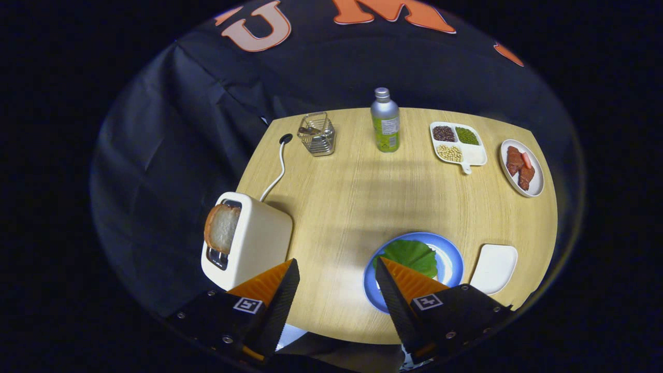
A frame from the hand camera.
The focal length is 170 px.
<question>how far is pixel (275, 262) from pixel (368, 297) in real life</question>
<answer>214 millimetres</answer>
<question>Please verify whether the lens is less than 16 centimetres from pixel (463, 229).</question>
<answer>no</answer>
